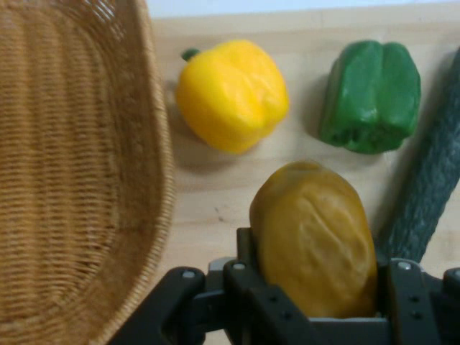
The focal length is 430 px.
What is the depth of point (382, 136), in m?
0.322
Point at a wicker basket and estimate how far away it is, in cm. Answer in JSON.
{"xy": [87, 195], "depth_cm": 33.6}
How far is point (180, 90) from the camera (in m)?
0.320
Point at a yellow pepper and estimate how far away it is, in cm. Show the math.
Location: (232, 98)
Opposite edges: (180, 111), (285, 83)
Apparent span = sqrt((285 - 180)^2 + (111 - 83)^2) = 109 px
Real span ≈ 8.1 cm
Distance from the camera = focal length * real span / apparent span = 430 * 8.1 / 109 = 32.0 cm
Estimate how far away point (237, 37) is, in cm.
39.1
